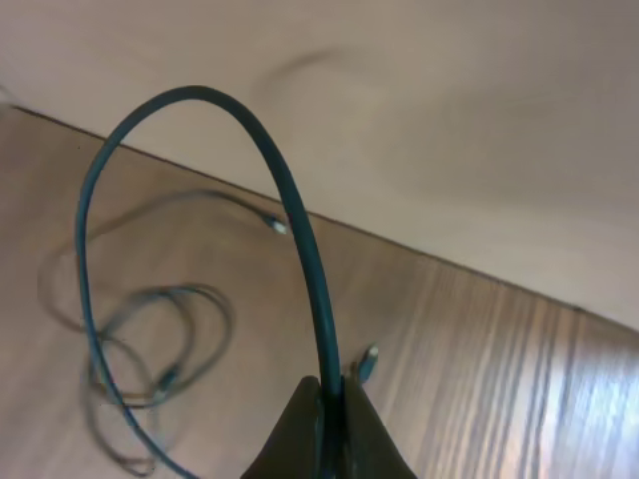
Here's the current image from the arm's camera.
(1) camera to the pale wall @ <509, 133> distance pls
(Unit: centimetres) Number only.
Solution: 21.9
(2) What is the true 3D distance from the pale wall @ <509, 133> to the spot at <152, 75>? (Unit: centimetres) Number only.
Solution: 24.7
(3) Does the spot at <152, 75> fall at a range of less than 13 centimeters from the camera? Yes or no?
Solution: no
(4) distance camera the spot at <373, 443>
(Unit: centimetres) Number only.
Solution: 6.3
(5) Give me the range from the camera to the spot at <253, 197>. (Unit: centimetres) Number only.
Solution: 44.5
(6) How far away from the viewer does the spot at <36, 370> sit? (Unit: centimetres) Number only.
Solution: 40.0
